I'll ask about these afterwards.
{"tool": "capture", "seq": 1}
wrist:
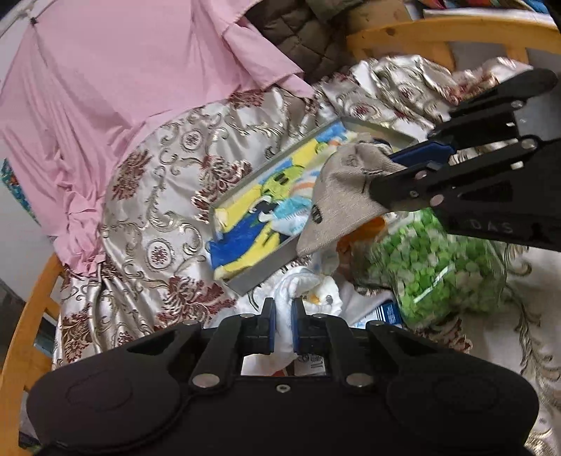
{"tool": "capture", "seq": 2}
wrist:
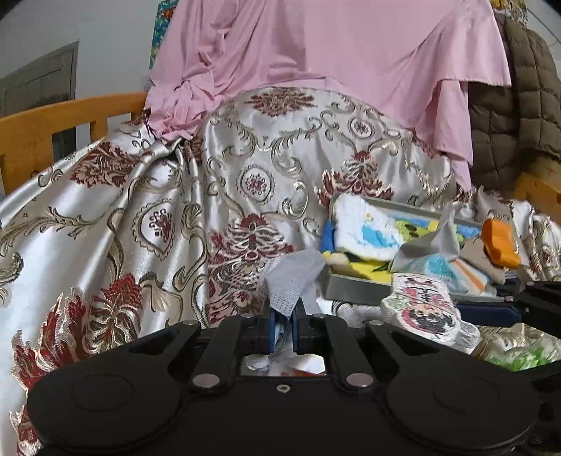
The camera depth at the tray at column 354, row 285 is 271 millimeters.
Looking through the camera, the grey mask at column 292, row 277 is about 149 millimeters away.
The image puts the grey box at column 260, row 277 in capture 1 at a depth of 363 millimeters.
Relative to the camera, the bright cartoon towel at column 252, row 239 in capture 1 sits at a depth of 441 millimeters.
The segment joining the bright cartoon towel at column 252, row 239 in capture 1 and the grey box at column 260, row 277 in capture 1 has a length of 97 millimeters.
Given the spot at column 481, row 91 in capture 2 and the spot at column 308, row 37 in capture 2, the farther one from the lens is the spot at column 308, row 37 in capture 2.
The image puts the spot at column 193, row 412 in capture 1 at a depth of 47 millimeters.
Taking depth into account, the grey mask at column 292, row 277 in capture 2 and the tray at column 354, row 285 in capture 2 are 144 millimeters apart.
